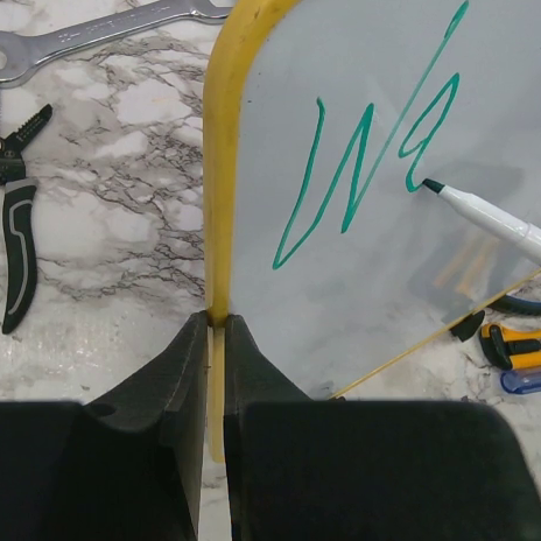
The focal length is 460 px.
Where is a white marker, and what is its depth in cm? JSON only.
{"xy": [540, 246], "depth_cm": 14.4}
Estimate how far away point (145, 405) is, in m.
0.08
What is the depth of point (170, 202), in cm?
34.2
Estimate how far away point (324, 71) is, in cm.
9.5
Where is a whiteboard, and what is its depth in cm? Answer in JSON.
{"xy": [483, 77], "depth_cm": 12.3}
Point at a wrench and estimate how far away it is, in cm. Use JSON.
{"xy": [27, 51], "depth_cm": 33.7}
